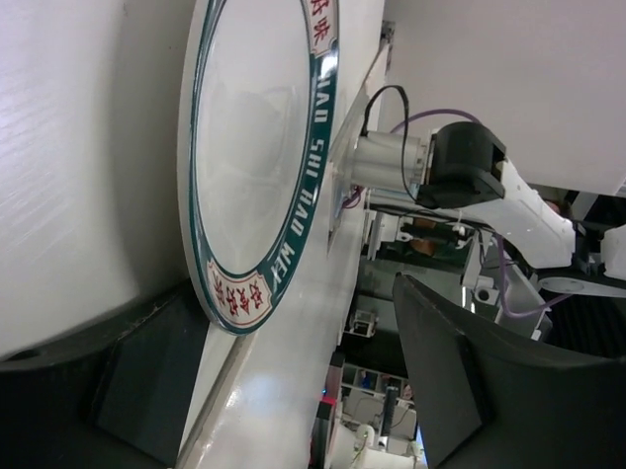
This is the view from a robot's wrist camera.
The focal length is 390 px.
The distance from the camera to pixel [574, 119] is 29.3 inches.
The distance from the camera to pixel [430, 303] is 4.2 inches.
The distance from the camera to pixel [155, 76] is 4.0 inches.
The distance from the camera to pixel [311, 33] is 8.1 inches.
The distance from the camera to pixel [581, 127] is 29.4 inches.
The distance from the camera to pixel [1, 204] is 2.7 inches.
